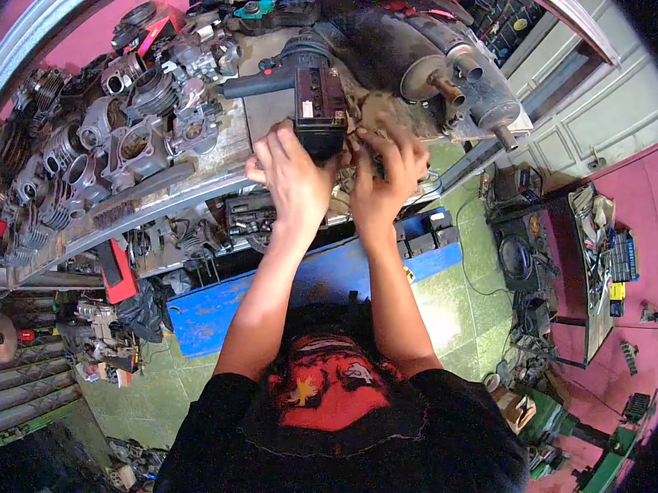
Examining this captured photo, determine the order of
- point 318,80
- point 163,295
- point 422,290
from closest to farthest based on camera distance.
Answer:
point 318,80, point 163,295, point 422,290

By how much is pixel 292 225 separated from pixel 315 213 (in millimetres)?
34

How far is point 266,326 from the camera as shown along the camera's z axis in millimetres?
329

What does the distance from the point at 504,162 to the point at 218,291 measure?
192.1 centimetres

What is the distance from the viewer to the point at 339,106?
11.97 inches

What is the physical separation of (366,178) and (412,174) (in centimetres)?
5.7

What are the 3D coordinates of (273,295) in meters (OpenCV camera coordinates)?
(-0.074, 0.066, 0.333)

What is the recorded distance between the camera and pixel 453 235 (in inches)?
36.25

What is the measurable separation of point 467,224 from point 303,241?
152.1cm

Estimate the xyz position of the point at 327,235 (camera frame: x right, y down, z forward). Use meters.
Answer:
(-0.004, -0.041, 0.927)

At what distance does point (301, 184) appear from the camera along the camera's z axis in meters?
0.311

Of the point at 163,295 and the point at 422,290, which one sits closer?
the point at 163,295

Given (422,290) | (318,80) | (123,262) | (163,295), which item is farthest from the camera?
(422,290)

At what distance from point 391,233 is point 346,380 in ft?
0.655

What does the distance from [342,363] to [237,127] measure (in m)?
0.410

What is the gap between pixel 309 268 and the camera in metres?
0.962

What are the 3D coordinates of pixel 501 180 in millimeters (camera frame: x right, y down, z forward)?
(1257, -475, 1479)

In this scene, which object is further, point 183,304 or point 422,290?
point 422,290

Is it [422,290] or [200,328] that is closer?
[200,328]

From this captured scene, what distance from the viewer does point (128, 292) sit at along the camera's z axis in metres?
0.809

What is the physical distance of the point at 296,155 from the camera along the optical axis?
29.2 cm

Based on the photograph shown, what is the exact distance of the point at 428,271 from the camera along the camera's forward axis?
97.3cm

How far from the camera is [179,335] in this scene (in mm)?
880
